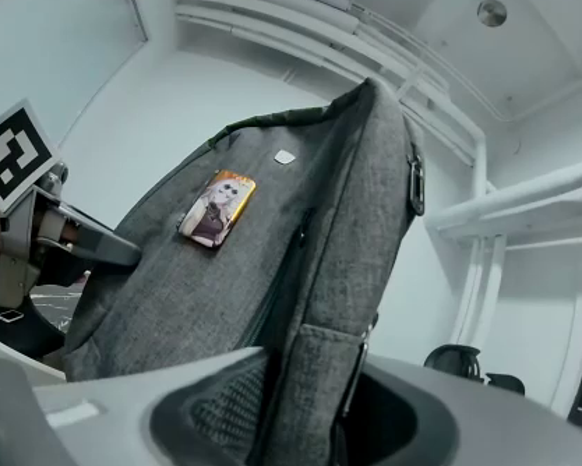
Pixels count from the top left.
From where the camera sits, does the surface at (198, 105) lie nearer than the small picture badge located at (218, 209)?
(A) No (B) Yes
A
